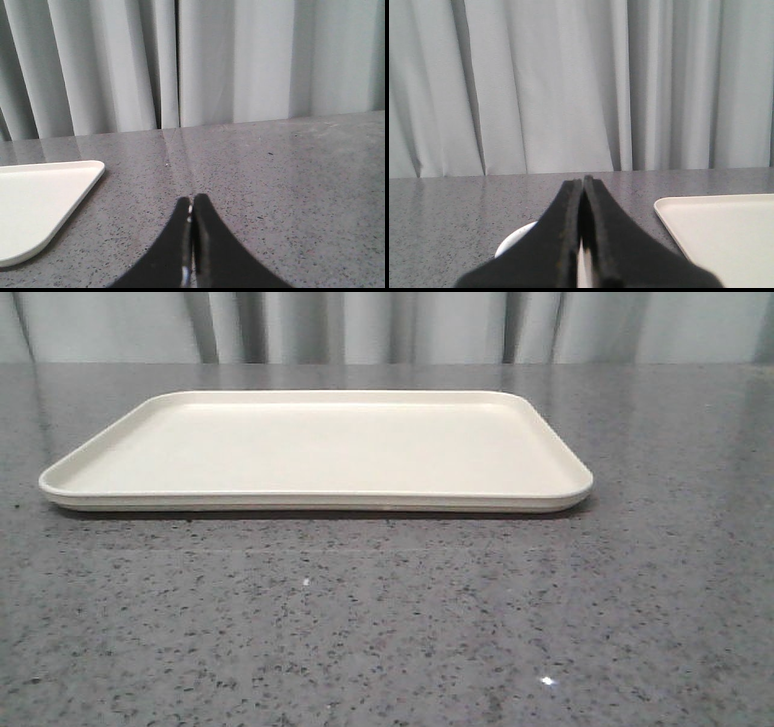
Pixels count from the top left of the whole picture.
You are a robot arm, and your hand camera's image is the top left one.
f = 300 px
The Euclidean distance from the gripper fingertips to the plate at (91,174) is 35.8 centimetres.
